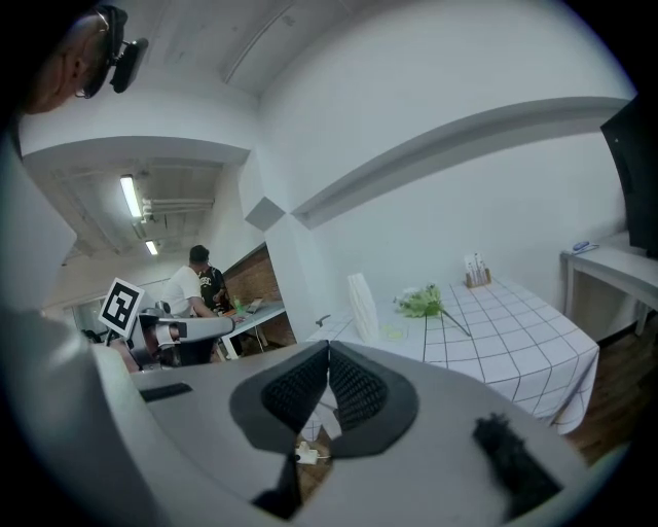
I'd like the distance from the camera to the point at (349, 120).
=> 0.73 m.
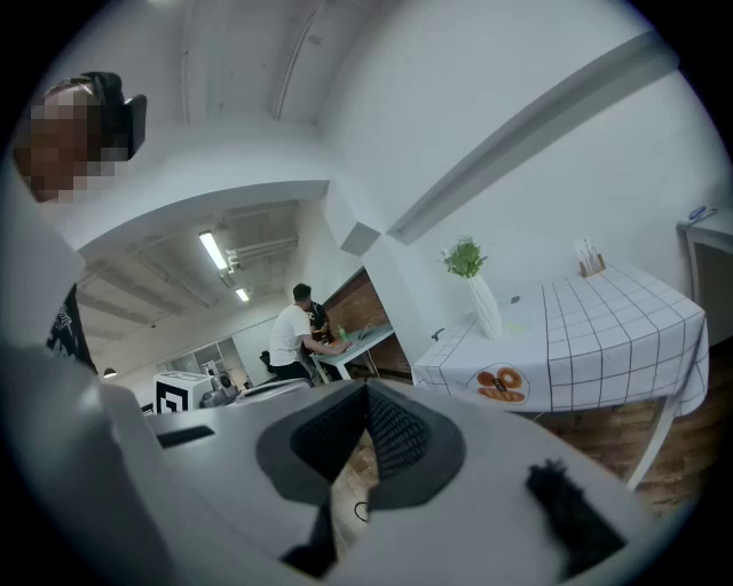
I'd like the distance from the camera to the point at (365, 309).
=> 2.25 m.
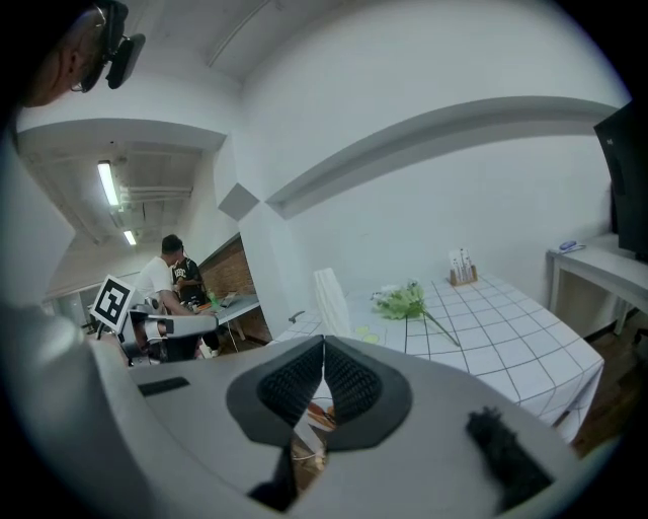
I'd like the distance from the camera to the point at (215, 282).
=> 2.38 m.
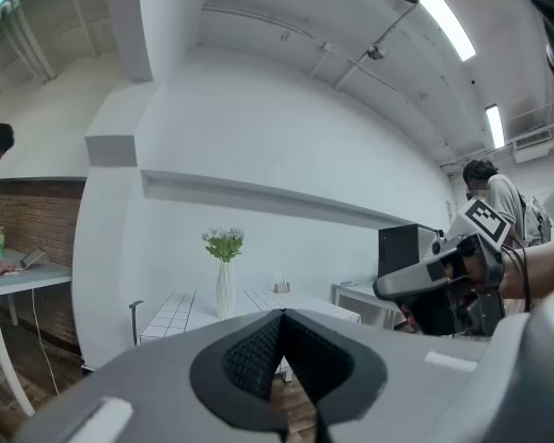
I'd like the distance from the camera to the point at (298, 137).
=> 1.32 m.
